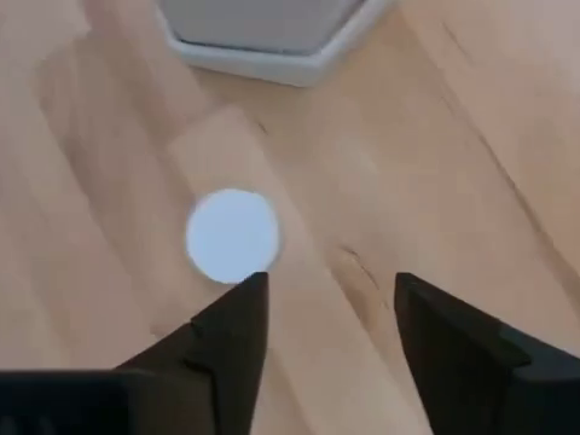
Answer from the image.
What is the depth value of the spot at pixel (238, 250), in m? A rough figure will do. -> 0.19
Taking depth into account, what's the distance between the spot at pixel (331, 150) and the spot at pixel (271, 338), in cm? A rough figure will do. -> 9
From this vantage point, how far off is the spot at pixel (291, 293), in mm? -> 187
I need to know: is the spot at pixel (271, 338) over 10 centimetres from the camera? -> yes
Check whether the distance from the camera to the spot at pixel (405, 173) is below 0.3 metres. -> yes
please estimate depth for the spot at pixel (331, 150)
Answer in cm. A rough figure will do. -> 19
